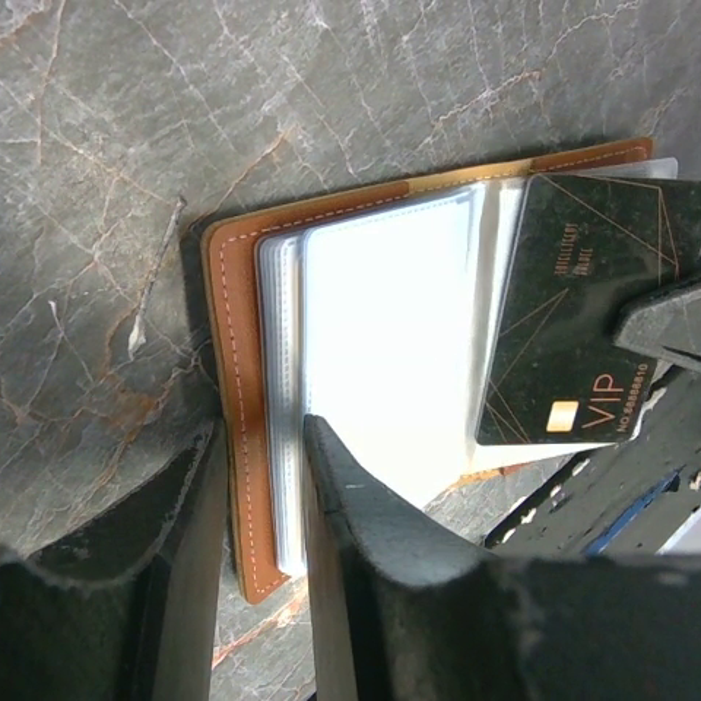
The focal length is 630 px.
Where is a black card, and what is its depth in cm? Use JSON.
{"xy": [608, 230], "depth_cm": 17.4}
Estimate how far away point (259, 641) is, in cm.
18.9
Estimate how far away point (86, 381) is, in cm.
13.0
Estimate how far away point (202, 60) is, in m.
0.120
